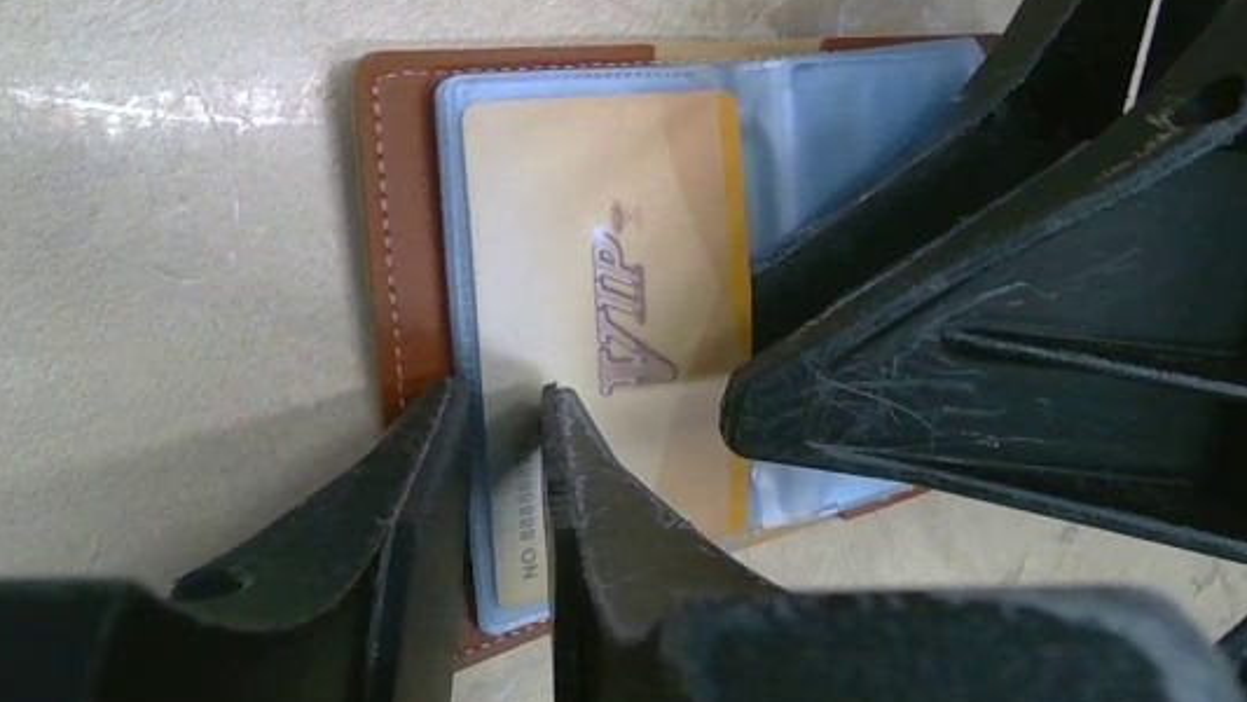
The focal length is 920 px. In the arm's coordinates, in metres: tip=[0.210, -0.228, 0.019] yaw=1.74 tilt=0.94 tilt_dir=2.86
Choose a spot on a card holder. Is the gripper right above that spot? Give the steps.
Card holder: at (394, 225)
Where the gripper would land: (501, 405)
Error right in the picture ≈ -0.016 m
Error up in the picture ≈ 0.029 m
Picture right, in the arm's axes = (cos(yaw), sin(yaw)) = (cos(1.74), sin(1.74)) = (-0.168, 0.986)
Picture up, in the arm's axes = (-sin(yaw), cos(yaw)) = (-0.986, -0.168)
Move = error right × picture right + error up × picture up = -0.016 × (-0.168, 0.986) + 0.029 × (-0.986, -0.168) = (-0.026, -0.021) m
Target = tip + move = (0.210, -0.228) + (-0.026, -0.021) = (0.184, -0.249) m
Distance to move = √((-0.026)² + (-0.021)²) = 0.033 m
Lined up (within 0.02 m)? 0.033 ≥ 0.02, so no
